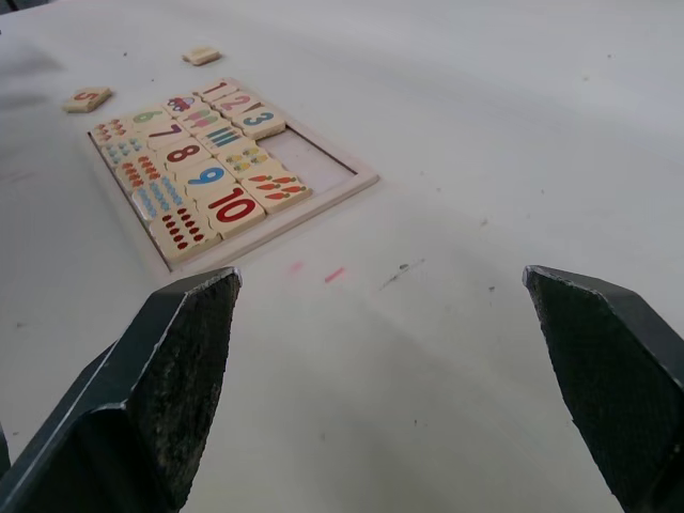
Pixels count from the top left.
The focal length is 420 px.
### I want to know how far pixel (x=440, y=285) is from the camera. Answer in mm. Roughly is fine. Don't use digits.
One hundred seventy-six millimetres.

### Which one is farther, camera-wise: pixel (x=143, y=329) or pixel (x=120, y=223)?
Pixel (x=120, y=223).

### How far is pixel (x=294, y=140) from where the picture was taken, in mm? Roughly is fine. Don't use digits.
Two hundred seventy millimetres.

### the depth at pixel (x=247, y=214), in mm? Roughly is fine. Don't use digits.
Two hundred sixteen millimetres.

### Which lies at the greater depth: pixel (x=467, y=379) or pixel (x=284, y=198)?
Pixel (x=284, y=198).

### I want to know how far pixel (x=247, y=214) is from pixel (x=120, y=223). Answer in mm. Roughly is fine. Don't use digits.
Seventy-six millimetres.

